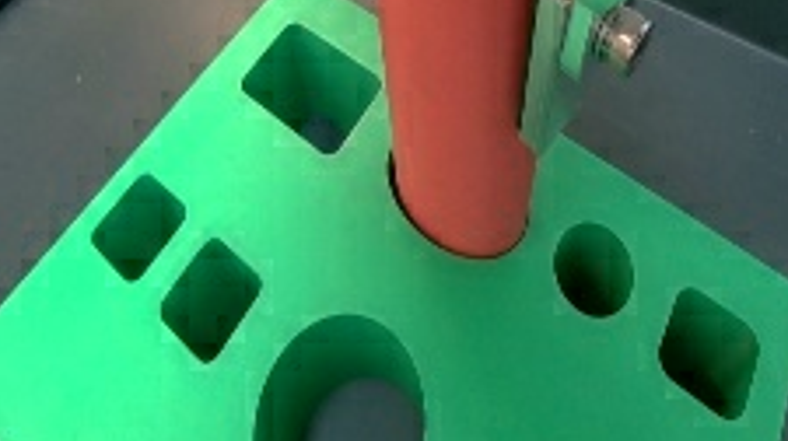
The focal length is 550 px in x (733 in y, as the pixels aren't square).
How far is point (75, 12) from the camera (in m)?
0.320
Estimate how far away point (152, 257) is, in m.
0.226
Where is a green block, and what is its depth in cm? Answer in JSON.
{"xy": [621, 383], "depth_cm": 16.7}
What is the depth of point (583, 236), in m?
0.196
